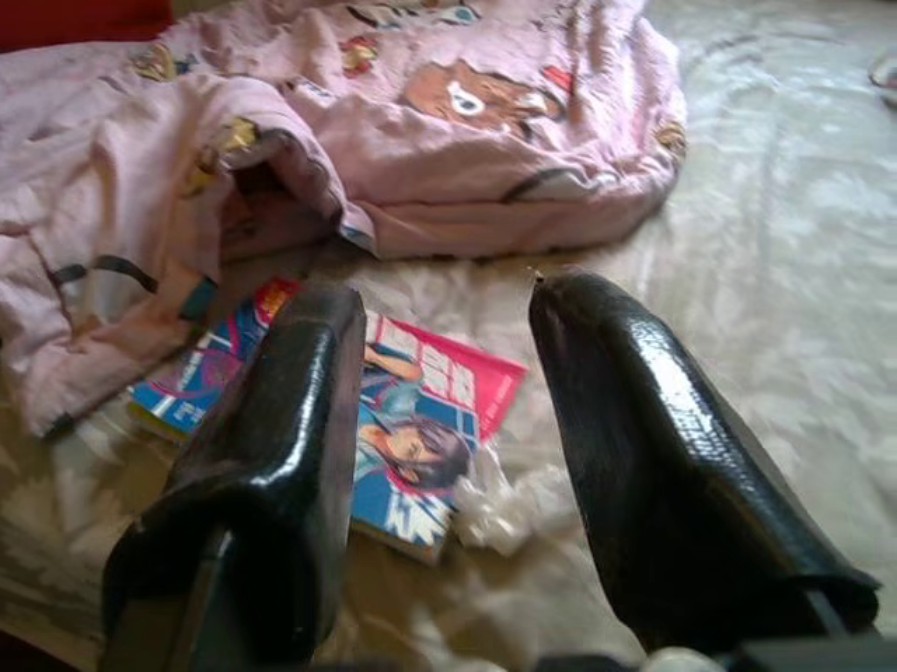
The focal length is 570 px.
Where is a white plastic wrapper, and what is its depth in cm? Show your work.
Pixel: (499, 514)
Endpoints: (456, 487), (565, 524)
Size in pixels = sqrt((565 - 456)**2 + (524 - 487)**2) = 115 px
Physical size ~ 6.4 cm
Distance = focal length * physical size / size in pixels = 570 * 6.4 / 115 = 31.7 cm
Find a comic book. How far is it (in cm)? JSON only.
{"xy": [437, 395], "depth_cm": 36.6}
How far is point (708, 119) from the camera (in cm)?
69.4
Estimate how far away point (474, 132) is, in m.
0.475
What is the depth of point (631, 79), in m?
0.709
